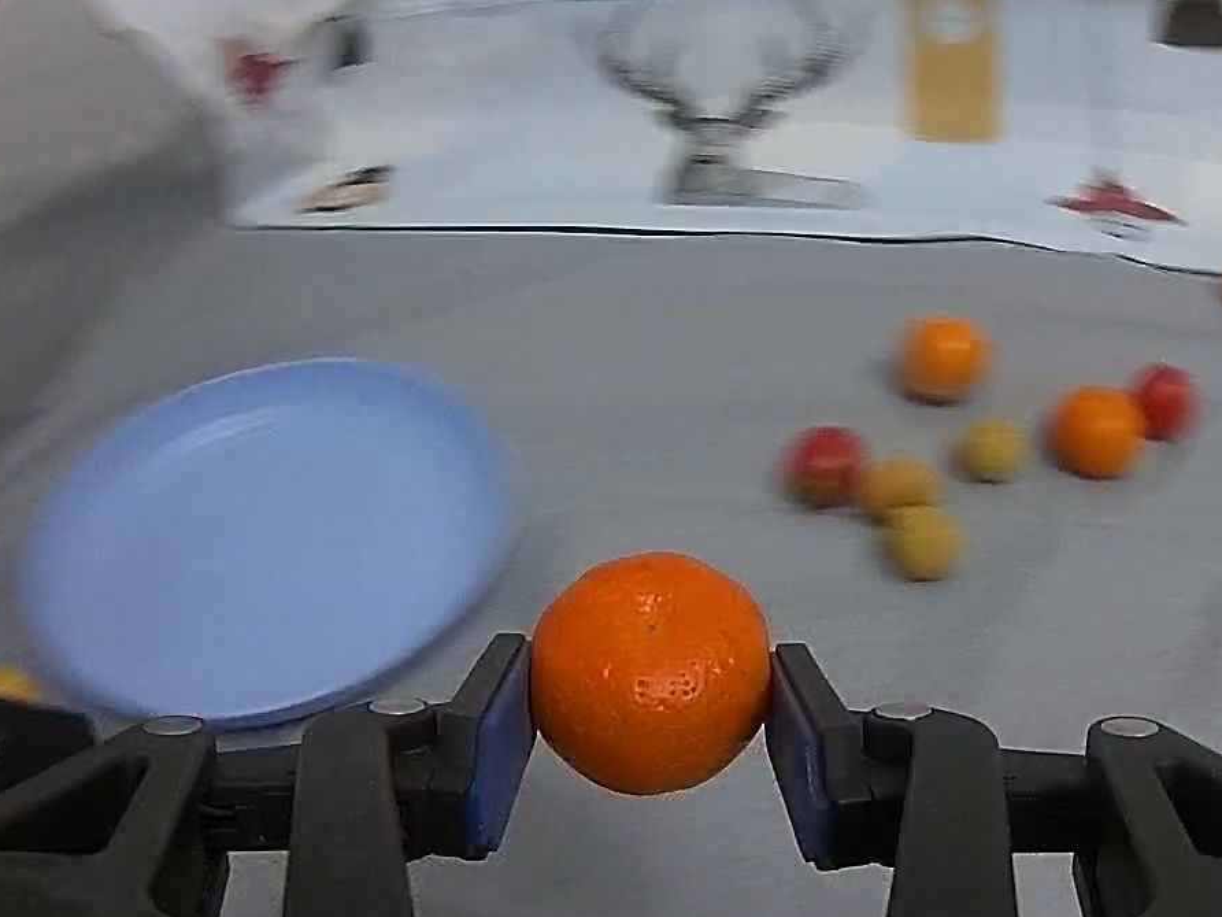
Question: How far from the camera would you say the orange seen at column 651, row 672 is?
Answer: Somewhere near 13 cm.

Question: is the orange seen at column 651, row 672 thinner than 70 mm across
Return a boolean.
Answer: true

